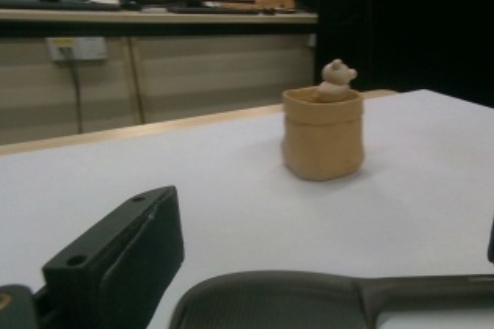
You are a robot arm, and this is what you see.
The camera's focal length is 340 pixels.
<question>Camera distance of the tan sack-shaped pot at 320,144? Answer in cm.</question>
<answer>31.2</answer>
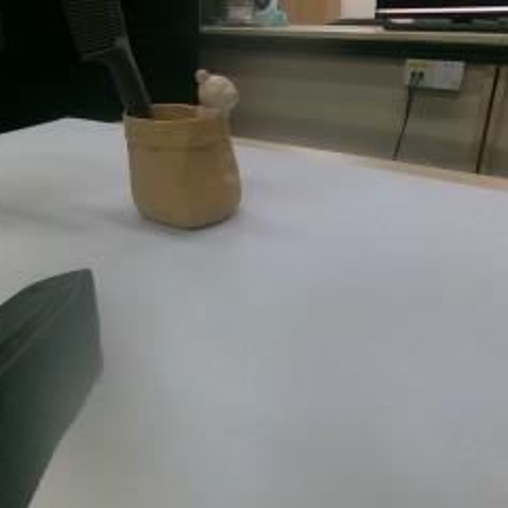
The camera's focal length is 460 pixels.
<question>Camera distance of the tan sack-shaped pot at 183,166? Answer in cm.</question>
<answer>31.7</answer>
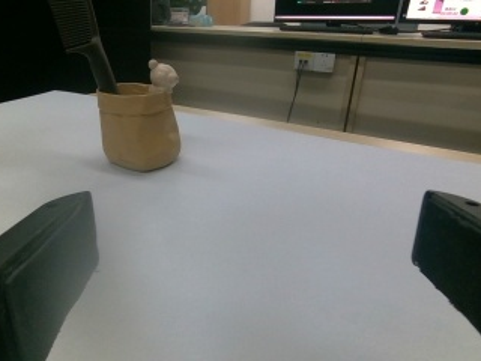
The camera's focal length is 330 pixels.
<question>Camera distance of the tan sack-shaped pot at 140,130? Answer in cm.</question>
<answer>32.1</answer>
